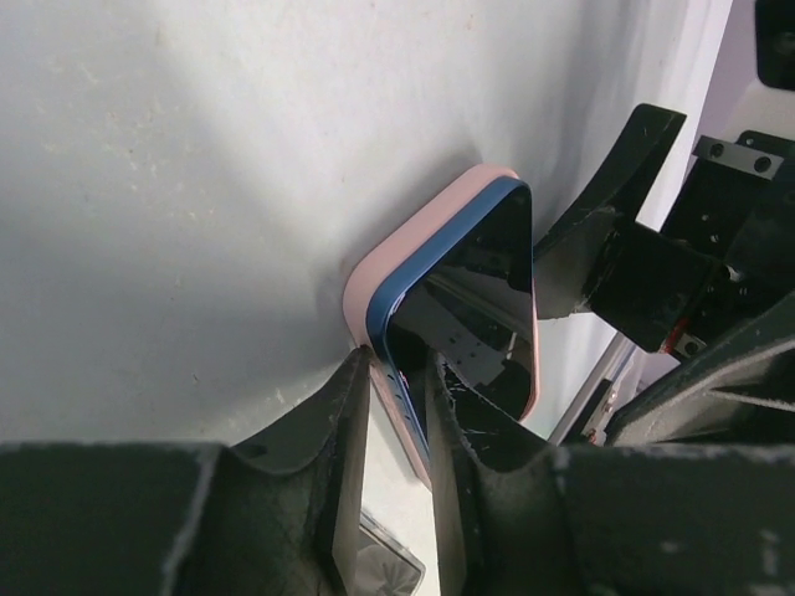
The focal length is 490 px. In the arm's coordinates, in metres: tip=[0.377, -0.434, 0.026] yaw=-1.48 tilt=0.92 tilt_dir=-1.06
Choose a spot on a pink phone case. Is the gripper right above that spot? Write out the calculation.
Pink phone case: pixel (415, 230)
Where the gripper would land: (395, 359)
Error right in the picture ≈ 0.015 m
Error up in the picture ≈ 0.036 m
Picture right, in the arm's axes = (cos(yaw), sin(yaw)) = (cos(-1.48), sin(-1.48)) = (0.091, -0.996)
Picture up, in the arm's axes = (-sin(yaw), cos(yaw)) = (0.996, 0.091)
Move = error right * picture right + error up * picture up = 0.015 * (0.091, -0.996) + 0.036 * (0.996, 0.091) = (0.037, -0.012) m
Goal = tip + move = (0.377, -0.434) + (0.037, -0.012) = (0.414, -0.446) m
Distance to move = sqrt(0.037^2 + (-0.012)^2) = 0.039 m
Lined up (within 0.02 m)? 0.039 >= 0.02, so no
